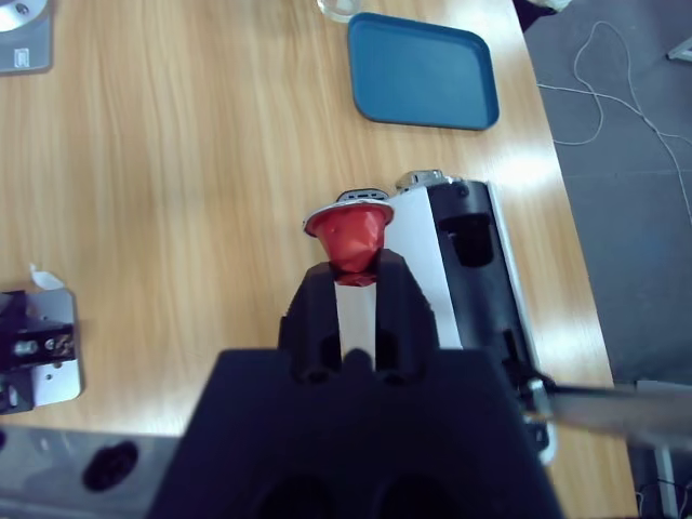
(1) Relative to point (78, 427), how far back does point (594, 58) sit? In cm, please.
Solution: About 141.3 cm
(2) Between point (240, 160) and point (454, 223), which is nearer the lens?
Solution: Point (454, 223)
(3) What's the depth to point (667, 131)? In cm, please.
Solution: About 182.0 cm
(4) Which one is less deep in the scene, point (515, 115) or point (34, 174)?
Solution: Point (34, 174)
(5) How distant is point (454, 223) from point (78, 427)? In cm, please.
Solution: About 40.6 cm
